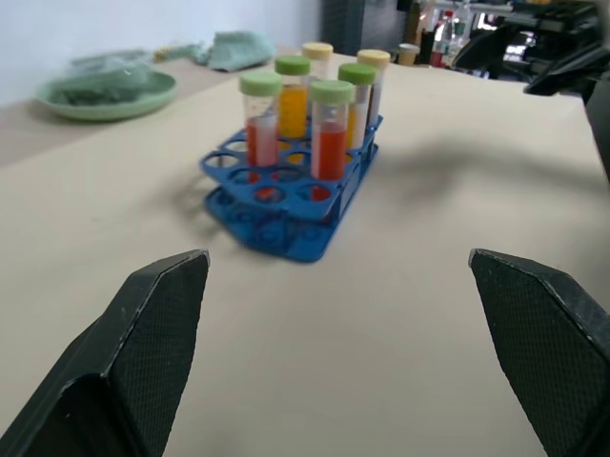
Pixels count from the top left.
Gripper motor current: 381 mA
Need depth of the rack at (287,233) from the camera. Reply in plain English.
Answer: It's about 28.8 cm away.
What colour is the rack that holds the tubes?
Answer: Blue
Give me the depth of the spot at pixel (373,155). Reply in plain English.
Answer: Around 44.8 cm.
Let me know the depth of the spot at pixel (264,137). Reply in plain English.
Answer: Roughly 31.5 cm from the viewpoint.
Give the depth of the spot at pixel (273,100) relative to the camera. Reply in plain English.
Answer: About 30.1 cm.
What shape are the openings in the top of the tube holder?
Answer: Round
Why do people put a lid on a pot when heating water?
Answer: A lid keeps the heat in, so the water boils sooner.
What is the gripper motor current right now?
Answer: 381 mA
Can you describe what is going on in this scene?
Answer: A gripper with two dark, textured fingers is open above a pale tabletop. Further along the table, a rack holds several capped tubes, some with brightly coloured contents. Behind it are a dish and a crumpled cloth, and the far background is blurry and cluttered.
